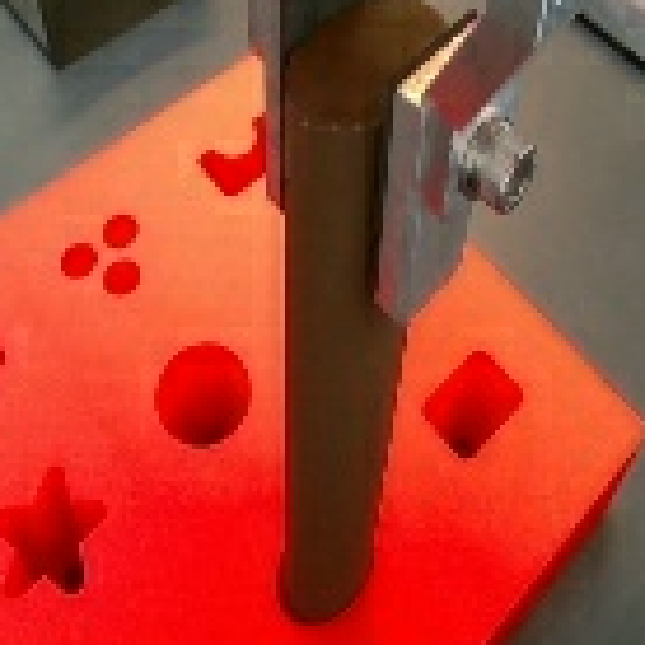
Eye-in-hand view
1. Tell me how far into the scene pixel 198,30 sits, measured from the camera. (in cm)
About 46.6 cm
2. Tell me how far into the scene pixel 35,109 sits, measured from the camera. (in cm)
About 42.5 cm
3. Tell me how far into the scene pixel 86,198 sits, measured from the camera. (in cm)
About 32.0 cm
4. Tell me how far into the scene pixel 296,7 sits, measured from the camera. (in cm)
About 12.8 cm
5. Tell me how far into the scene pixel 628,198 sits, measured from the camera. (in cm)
About 40.6 cm
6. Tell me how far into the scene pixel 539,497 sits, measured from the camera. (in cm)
About 25.8 cm
